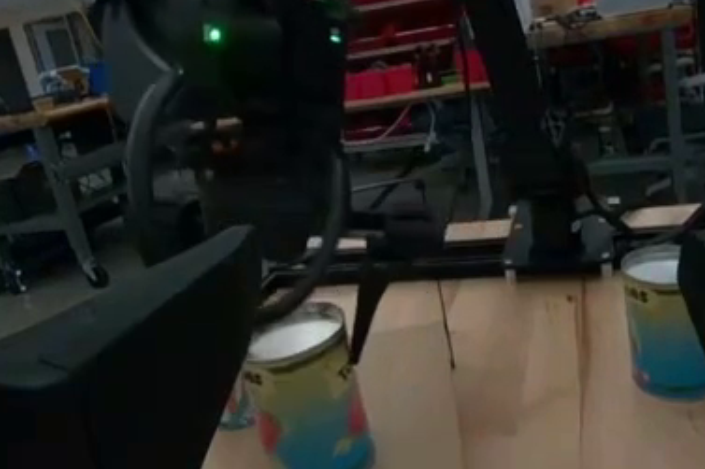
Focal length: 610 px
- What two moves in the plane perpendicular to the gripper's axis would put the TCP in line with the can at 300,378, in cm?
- left 8.5 cm, down 18.0 cm
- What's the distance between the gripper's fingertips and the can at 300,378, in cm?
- 27.0 cm
